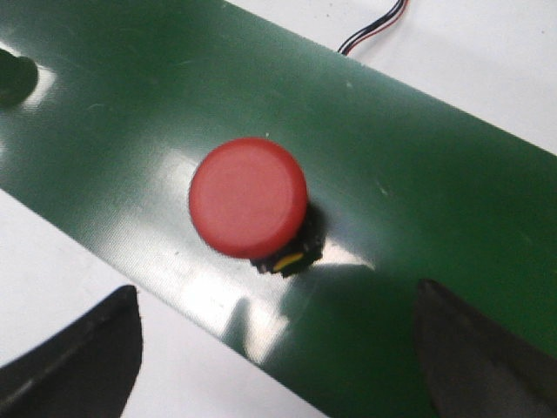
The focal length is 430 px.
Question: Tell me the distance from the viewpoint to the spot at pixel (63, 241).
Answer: 0.294 meters.

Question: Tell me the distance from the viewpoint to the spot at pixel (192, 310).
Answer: 0.202 meters.

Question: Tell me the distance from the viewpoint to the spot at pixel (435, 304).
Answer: 0.100 meters.

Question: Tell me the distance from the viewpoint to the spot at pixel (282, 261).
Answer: 0.168 meters.

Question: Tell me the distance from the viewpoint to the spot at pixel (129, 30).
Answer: 0.237 meters.

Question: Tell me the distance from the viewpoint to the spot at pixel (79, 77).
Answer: 0.236 meters.

